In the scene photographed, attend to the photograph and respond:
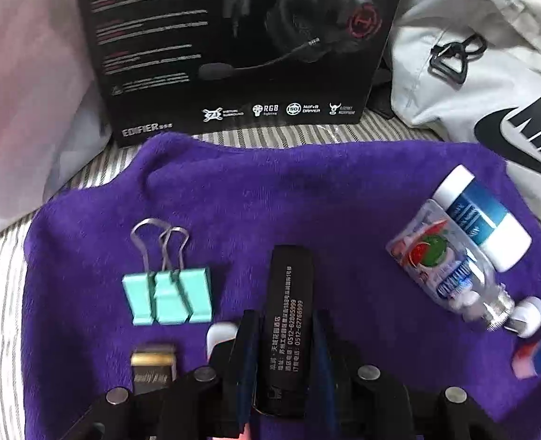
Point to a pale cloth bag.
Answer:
(525,115)

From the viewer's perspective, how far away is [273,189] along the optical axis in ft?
0.541

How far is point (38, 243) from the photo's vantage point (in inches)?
4.72

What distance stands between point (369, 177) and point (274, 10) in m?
0.125

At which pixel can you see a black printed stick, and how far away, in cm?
(287, 323), 11.3 cm

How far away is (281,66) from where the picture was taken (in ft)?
0.604

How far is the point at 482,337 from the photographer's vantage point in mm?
133

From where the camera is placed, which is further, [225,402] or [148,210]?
[148,210]

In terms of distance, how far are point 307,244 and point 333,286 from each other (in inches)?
1.11

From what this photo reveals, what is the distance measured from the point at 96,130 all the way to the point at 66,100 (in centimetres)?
4.2

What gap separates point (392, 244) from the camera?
15.4 cm

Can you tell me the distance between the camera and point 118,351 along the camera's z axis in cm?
12.1

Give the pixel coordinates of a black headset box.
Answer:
[237,26]

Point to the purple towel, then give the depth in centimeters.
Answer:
[336,200], 17.6 centimeters

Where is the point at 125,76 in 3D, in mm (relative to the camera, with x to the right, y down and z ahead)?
(-98, -98, 160)

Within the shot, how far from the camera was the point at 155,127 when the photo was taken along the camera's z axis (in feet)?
0.662

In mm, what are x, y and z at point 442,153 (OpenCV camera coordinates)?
(123, -51, 179)

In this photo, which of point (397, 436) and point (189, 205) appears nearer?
point (397, 436)

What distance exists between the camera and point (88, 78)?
0.157 metres

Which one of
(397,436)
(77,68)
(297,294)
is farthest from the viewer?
(77,68)

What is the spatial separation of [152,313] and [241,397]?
7.5cm
